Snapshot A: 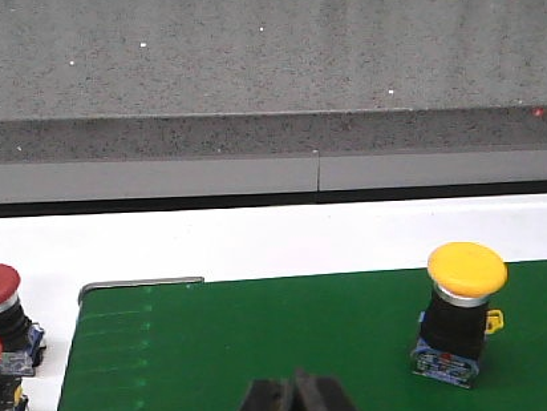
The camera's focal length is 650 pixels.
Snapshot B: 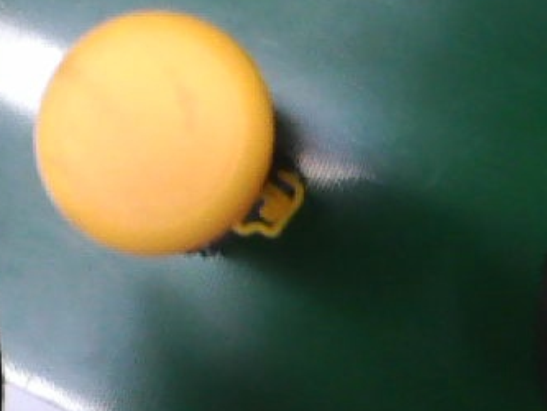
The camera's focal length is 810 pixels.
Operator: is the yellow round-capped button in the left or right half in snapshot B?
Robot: left
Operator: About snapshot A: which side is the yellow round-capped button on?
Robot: right
